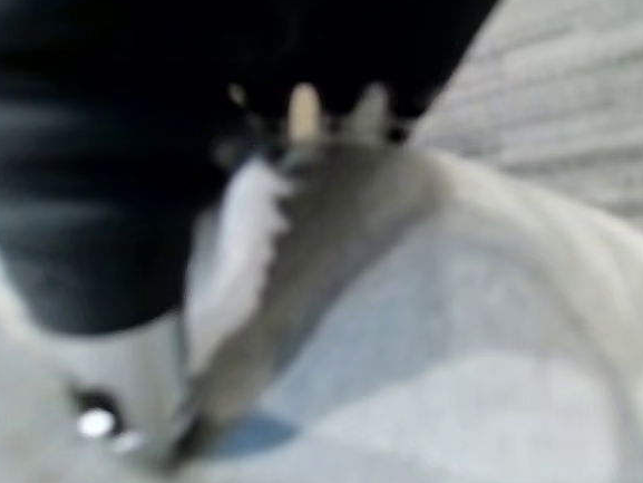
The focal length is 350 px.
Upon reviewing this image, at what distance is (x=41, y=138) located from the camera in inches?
2.85

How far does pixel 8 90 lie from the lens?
0.225 ft

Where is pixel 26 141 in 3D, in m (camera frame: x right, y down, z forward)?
(-0.062, -0.021, 0.072)

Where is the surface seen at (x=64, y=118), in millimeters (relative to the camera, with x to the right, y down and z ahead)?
(-53, -25, 72)

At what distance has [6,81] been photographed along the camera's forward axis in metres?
0.068

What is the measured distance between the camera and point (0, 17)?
0.196 ft

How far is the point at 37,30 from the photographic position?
0.205 feet

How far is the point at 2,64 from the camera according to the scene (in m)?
0.066

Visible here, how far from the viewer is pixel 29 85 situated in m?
0.069

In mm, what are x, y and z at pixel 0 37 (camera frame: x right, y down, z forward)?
(-58, -37, 62)

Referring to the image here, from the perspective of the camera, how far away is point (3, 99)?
6.9 cm

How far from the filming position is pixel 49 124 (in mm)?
71
